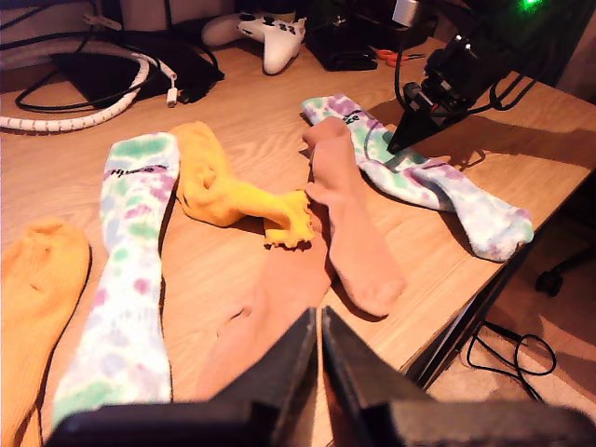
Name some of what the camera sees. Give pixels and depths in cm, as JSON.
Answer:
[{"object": "white game controller", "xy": [265, 35], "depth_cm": 61.7}]

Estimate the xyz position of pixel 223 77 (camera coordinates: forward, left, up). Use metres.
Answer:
(0.599, 0.115, 0.214)

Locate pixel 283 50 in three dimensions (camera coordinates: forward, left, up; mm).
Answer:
(617, 30, 260)

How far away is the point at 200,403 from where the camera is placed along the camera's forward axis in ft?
0.193

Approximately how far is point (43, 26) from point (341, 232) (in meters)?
0.488

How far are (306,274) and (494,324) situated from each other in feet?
3.383

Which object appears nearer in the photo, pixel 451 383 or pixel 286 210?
pixel 286 210

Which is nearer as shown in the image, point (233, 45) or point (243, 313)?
point (243, 313)

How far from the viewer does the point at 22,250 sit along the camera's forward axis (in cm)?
31.3

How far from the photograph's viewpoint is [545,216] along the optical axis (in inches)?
17.80

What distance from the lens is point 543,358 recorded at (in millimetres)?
1158

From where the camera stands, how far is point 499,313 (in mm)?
1255

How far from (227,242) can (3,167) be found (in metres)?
0.239

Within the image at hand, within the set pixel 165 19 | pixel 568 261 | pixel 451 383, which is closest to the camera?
pixel 165 19

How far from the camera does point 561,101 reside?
66.4 cm

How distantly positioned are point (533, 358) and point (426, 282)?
987mm

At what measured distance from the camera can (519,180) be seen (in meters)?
0.496

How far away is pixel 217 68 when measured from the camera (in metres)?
0.607
